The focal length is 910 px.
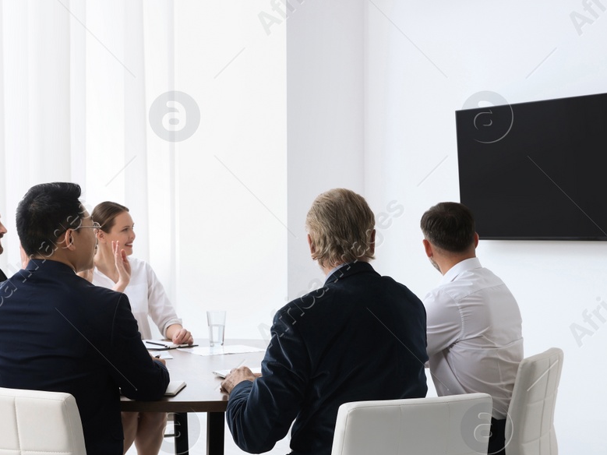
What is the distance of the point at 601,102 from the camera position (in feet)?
14.3

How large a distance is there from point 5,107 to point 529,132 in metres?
2.99

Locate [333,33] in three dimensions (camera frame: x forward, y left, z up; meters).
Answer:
(5.69, -0.19, 1.20)

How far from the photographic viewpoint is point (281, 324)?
2.26 meters

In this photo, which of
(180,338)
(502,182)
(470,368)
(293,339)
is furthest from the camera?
(502,182)

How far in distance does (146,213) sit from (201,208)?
1.41ft

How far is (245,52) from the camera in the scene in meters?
5.86

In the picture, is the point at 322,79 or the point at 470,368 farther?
the point at 322,79

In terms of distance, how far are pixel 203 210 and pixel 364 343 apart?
404 cm

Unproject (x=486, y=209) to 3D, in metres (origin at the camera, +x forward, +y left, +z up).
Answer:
(4.90, -0.99, 0.10)

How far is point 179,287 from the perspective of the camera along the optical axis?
625cm

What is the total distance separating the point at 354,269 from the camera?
235 centimetres

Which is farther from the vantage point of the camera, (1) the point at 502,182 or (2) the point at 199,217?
(2) the point at 199,217

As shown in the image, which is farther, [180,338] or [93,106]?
[93,106]

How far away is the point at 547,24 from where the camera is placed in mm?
4726

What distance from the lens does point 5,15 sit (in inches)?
213

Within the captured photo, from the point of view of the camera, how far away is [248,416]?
2.28 metres

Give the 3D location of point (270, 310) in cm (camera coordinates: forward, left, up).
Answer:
(571, 21, -53)

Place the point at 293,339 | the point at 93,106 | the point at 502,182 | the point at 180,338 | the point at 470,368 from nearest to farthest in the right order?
the point at 293,339, the point at 470,368, the point at 180,338, the point at 502,182, the point at 93,106

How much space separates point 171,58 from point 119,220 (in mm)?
2520

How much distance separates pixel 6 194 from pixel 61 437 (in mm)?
3486

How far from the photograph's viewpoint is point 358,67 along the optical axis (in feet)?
19.1

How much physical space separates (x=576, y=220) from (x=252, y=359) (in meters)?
2.07
